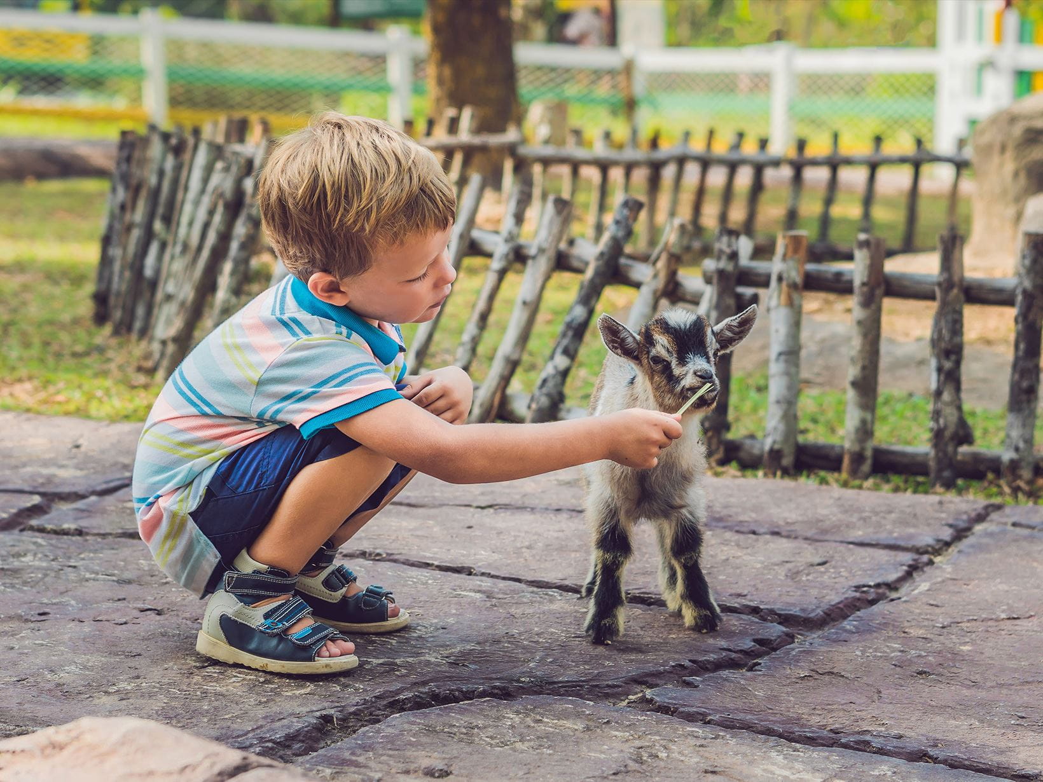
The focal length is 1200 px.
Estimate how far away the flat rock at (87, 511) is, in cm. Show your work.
Edges: (24, 526), (137, 531)
True size: about 36.5 cm
Apparent size = sqrt((137 - 24)^2 + (531 - 526)^2) = 113 px
Distance from the camera = focal length * true size / apparent size = 1200 * 36.5 / 113 = 387.6 cm
